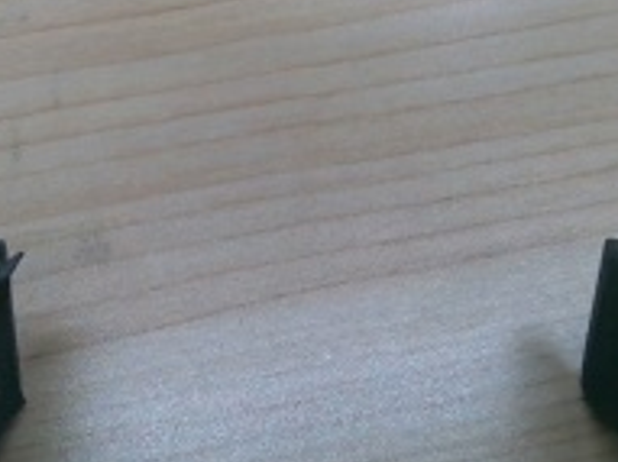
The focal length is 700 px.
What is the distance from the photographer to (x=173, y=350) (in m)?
0.11

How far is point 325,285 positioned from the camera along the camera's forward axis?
0.12m

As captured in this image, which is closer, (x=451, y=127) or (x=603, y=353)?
(x=603, y=353)

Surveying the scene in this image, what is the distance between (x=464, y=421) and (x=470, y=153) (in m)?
0.05

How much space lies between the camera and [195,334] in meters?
0.11

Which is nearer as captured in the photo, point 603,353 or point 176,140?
point 603,353

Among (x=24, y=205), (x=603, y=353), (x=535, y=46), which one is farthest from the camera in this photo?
(x=535, y=46)

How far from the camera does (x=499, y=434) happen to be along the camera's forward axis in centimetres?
10.7

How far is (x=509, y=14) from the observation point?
5.75 inches

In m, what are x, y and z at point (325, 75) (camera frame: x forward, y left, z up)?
(0.135, -0.003, 0.029)

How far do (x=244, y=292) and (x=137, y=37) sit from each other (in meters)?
0.06

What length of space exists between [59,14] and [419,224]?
81 millimetres

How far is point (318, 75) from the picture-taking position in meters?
0.13

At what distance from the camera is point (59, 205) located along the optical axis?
0.12m

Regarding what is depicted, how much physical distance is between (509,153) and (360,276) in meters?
0.04

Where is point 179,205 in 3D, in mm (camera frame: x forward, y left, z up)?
(119, 22, 4)

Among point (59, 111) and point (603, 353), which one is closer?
point (603, 353)

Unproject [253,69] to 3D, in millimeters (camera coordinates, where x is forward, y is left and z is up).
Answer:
(134, 11, 31)

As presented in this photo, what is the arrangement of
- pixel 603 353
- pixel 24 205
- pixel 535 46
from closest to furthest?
pixel 603 353 < pixel 24 205 < pixel 535 46

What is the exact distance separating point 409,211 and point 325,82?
31 millimetres

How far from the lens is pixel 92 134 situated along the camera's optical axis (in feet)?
0.41

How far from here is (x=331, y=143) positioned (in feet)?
0.42

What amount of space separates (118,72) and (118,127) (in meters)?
0.01
